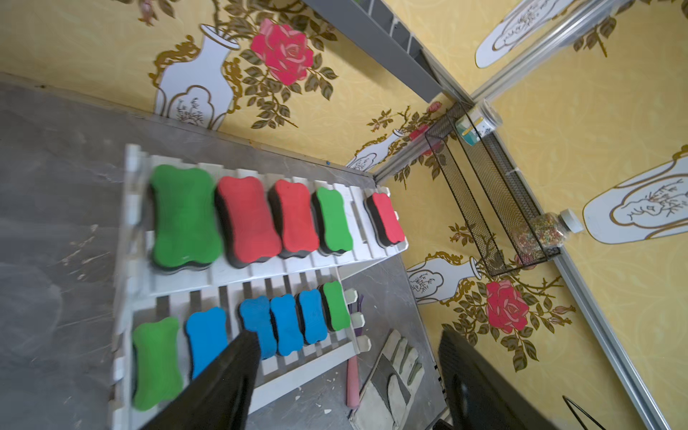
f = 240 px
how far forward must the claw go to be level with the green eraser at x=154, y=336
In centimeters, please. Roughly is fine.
~9 centimeters.
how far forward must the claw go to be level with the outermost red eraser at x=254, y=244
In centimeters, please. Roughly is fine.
~9 centimeters.
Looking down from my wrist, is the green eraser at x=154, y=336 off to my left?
Yes.
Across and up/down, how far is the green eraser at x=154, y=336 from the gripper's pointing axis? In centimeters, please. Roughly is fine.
Left by 19 centimeters, down by 12 centimeters.
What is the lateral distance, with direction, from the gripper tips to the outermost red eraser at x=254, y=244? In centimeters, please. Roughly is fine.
Left by 7 centimeters.
